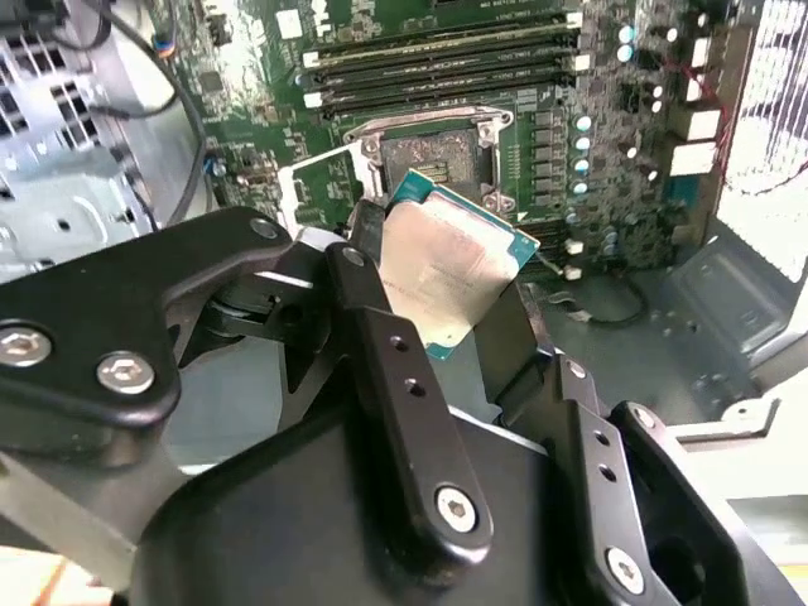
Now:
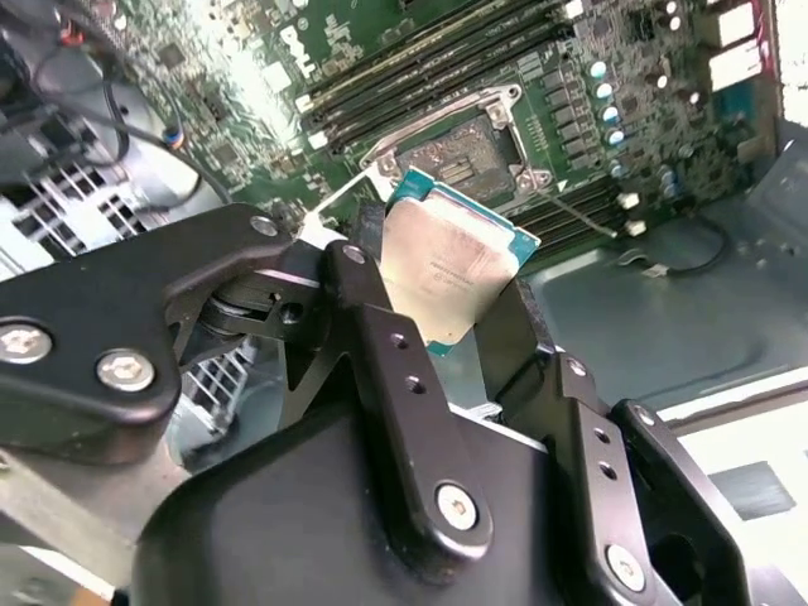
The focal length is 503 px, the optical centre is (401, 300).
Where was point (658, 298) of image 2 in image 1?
[576, 340]
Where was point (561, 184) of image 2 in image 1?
[520, 215]
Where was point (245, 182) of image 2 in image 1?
[222, 116]
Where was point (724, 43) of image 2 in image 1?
[689, 137]
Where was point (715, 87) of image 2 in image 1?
[672, 172]
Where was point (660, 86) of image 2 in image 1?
[629, 156]
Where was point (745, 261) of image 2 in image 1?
[655, 327]
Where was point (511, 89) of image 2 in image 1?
[505, 114]
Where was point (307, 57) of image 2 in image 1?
[326, 16]
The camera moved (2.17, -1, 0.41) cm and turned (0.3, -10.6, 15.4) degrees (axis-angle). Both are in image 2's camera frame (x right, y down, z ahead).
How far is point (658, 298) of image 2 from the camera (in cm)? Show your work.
In image 1: (576, 340)
Lens distortion: small
Without the rotation = (576, 340) rotated by (-0.3, 10.6, -15.4) degrees = (693, 281)
Disparity in x = 693 - 658 = 35 px
Pixels from centre = 693 - 401 = 292 px
Depth = (focal length × move right - pixels from centre × move ahead) / disparity = (503 × 2.17 - 292 × 0.41) / 35 = (1091.51 - 119.72) / 35 = 971.79 / 35 = 27.8 cm
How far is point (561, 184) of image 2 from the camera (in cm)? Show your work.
In image 1: (520, 215)
Lens distortion: small
Without the rotation = (520, 215) rotated by (-0.3, 10.6, -15.4) degrees = (594, 170)
Disparity in x = 594 - 561 = 33 px
Pixels from centre = 594 - 401 = 193 px
Depth = (focal length × move right - pixels from centre × move ahead) / disparity = (503 × 2.17 - 193 × 0.41) / 33 = (1091.51 - 79.13) / 33 = 1012.38 / 33 = 30.7 cm
